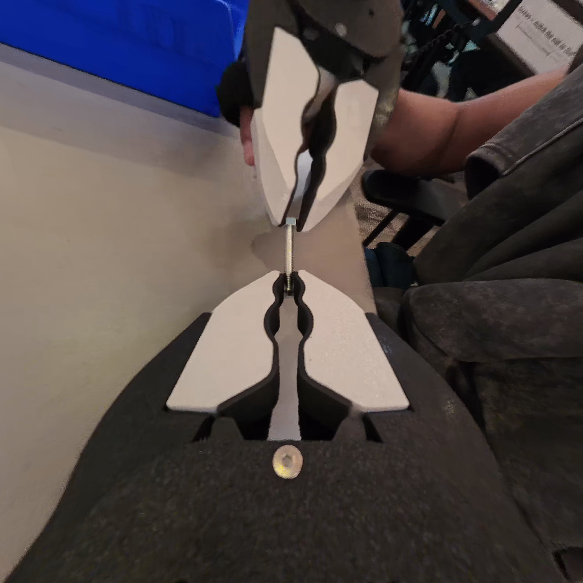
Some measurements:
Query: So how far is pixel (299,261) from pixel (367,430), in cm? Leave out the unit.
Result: 19.2
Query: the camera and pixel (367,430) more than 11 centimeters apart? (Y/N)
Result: N
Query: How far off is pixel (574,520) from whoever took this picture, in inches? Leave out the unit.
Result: 6.4
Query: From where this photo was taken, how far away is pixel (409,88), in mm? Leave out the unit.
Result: 2413
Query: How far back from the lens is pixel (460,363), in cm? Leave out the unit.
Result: 24.7
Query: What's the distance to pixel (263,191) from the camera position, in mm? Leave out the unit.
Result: 134
